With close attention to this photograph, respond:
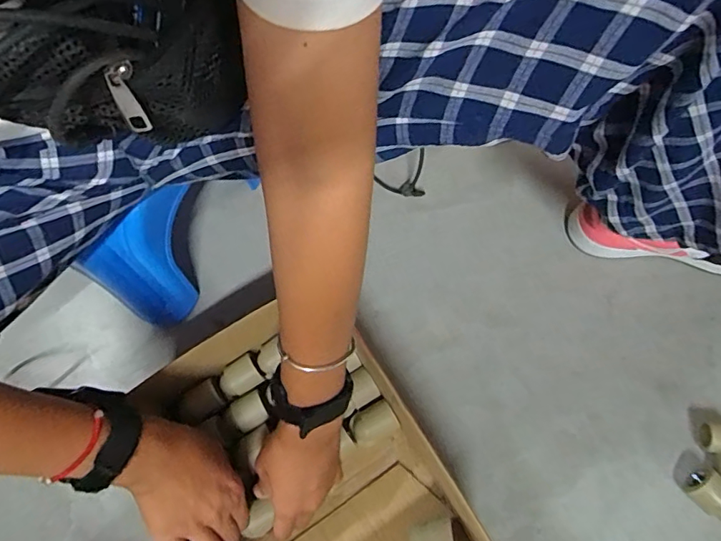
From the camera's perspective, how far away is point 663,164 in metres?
0.385

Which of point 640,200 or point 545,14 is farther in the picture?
point 640,200

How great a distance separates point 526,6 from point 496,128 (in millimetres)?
70

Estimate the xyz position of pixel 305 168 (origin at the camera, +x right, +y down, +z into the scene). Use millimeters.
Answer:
(-28, -53, 257)

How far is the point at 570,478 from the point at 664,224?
27.8 centimetres

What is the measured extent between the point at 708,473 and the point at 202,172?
1.884 feet

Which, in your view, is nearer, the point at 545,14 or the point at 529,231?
the point at 545,14

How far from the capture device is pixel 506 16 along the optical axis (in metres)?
0.265

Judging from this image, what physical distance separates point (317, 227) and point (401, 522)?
0.368m

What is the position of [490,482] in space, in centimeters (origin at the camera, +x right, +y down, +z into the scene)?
(14.0, 22.9, 53.4)

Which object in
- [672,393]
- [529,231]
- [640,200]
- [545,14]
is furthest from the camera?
[529,231]

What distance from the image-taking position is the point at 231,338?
1.604ft

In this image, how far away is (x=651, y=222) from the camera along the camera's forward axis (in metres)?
0.480

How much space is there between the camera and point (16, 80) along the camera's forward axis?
23.1cm

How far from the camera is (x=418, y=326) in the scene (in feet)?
1.949

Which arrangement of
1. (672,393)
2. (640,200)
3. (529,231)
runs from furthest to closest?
(529,231)
(672,393)
(640,200)

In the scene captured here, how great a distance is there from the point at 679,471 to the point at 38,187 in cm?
64.6

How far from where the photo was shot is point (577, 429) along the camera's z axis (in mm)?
543

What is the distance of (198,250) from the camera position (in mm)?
637

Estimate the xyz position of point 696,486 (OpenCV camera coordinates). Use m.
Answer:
(0.347, 0.223, 0.511)

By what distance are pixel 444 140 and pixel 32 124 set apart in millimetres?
238

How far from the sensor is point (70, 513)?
1.709ft
